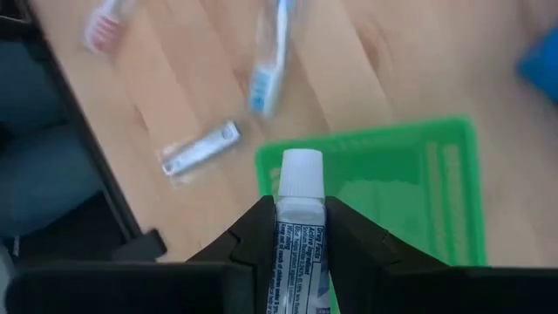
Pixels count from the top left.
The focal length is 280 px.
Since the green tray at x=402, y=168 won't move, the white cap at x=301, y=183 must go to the right in the image to meet it.
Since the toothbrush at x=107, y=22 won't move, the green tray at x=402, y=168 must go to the left in the image to meet it.
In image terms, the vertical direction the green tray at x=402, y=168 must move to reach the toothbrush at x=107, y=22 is up.
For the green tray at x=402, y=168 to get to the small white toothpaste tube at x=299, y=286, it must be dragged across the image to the left.
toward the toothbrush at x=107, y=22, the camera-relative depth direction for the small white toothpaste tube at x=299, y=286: farther
